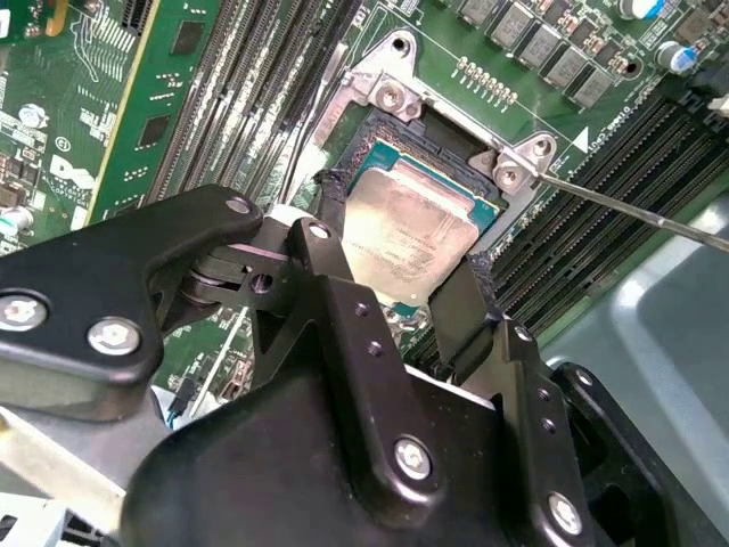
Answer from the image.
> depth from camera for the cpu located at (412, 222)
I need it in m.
0.142m
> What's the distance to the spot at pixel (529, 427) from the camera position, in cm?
8.1cm
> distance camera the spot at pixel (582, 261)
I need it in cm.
16.7cm
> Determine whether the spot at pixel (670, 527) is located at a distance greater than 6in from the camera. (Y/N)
N
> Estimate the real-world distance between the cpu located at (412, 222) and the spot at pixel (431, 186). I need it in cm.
1.3cm
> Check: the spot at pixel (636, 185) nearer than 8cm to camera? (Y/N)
N
